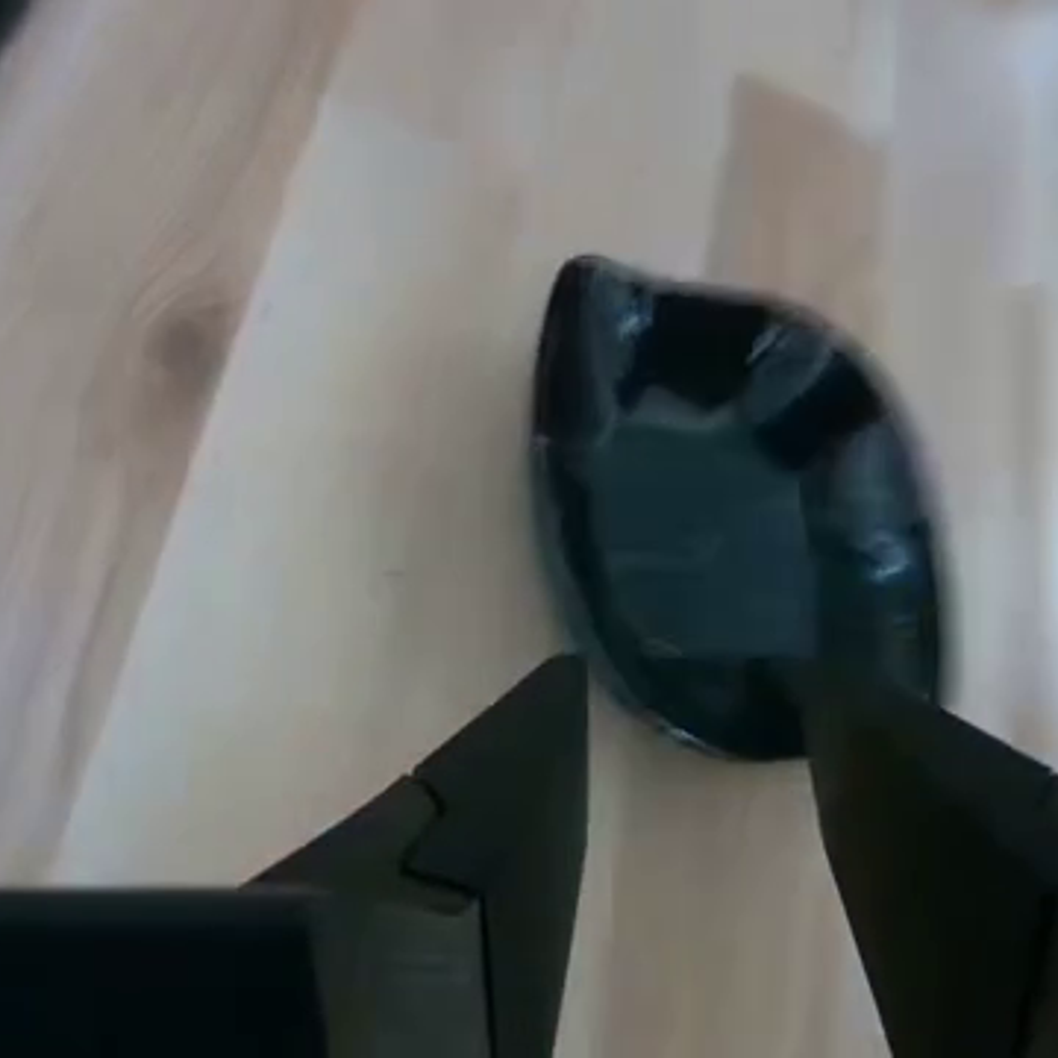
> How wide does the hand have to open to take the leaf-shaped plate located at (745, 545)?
7.4 centimetres
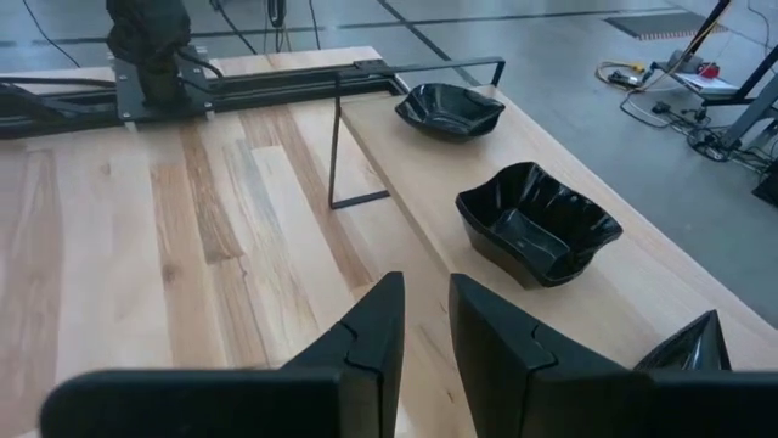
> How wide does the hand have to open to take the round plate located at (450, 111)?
8.8 centimetres
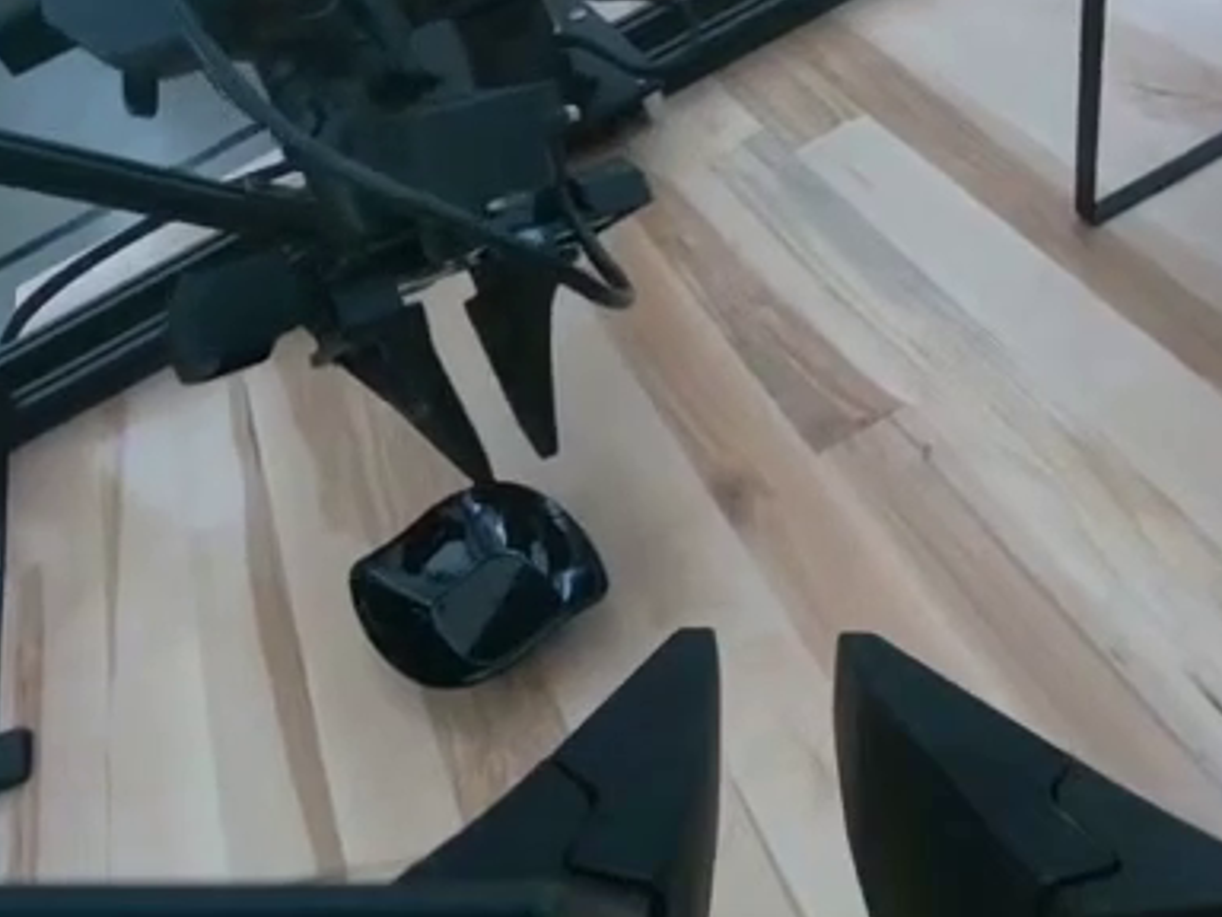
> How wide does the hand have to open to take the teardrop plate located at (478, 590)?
8.4 centimetres
